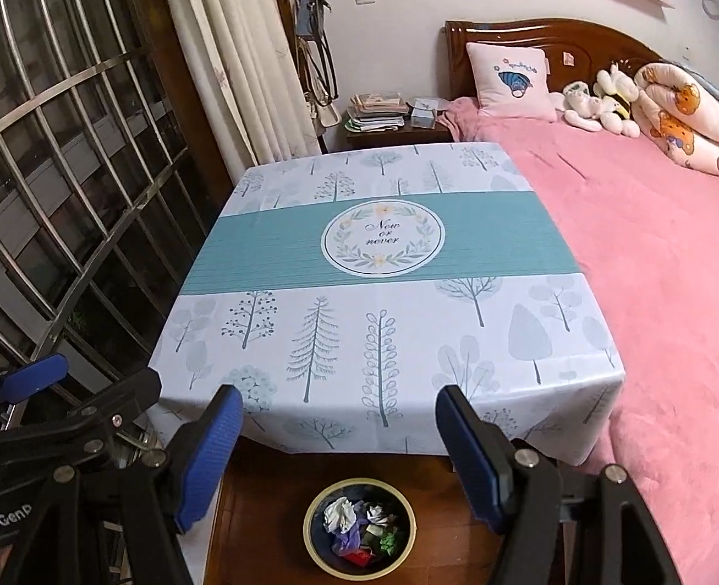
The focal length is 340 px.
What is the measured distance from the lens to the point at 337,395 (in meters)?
0.36

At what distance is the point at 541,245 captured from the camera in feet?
1.56

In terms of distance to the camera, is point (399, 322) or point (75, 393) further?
point (75, 393)

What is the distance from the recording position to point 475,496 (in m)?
0.08

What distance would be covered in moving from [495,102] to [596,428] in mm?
1283

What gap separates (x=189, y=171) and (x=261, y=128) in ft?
0.88

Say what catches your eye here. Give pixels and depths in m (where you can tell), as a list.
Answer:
- round bin [316, 543]: 0.588 m
- table [382, 318]: 0.430 m
- pink bed [668, 279]

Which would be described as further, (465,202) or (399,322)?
(465,202)

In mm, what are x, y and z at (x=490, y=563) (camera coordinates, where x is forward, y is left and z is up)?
(632, -366, -715)

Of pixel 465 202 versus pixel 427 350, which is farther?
pixel 465 202

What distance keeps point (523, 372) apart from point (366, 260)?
0.28m

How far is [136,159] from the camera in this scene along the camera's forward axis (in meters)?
0.68

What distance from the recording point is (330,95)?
124.2 cm

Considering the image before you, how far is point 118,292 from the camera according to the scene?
0.63m

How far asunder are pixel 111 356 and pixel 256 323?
44.3 centimetres

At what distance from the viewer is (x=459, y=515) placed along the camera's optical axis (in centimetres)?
74.7

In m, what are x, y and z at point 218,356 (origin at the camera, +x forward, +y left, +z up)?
(0.423, 0.190, -0.087)

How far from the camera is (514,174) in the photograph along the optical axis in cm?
62.9
